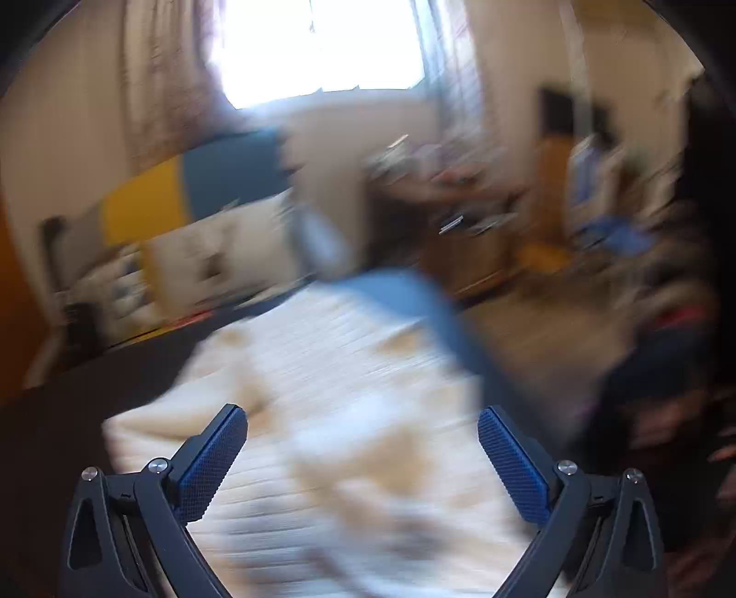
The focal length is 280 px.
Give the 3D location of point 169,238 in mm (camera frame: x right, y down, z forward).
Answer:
(-683, -287, 795)

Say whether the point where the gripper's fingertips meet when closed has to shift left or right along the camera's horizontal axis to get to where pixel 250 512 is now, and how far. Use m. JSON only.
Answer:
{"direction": "left", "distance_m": 0.103}

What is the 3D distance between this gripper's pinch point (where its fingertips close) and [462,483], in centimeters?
14.7

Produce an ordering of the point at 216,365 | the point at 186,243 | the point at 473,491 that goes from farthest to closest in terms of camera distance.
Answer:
the point at 186,243, the point at 216,365, the point at 473,491

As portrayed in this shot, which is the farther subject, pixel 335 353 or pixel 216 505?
pixel 335 353

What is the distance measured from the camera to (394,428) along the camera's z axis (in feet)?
0.835

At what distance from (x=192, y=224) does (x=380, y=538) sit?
1014 mm

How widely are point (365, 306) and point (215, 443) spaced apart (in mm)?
337

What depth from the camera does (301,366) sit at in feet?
1.097

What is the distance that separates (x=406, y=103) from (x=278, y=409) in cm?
160.3

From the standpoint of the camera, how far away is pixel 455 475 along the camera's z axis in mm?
206

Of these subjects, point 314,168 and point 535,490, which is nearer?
point 535,490

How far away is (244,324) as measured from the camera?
1.374 ft

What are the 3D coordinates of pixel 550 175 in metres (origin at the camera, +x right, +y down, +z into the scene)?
(1.201, -0.939, 1.363)

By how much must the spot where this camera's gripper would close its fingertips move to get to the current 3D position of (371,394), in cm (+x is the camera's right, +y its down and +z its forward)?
(0.7, 4.1, 16.0)

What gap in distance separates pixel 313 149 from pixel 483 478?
140.1cm

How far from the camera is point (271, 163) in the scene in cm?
94.0

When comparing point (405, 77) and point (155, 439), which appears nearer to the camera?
point (155, 439)

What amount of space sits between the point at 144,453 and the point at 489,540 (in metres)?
0.372

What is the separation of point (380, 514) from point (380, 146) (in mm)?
1518

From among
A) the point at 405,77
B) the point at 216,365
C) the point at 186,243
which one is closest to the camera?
the point at 216,365

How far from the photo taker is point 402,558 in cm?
15.7

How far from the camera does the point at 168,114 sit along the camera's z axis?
699 mm

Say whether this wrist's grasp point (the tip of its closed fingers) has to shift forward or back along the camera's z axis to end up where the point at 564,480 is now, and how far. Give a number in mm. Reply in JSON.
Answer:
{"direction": "back", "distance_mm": 73}

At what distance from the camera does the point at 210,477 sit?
75 mm

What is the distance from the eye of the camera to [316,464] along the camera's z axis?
233 millimetres

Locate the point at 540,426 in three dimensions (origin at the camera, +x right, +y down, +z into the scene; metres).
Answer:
(0.173, 0.104, 0.226)
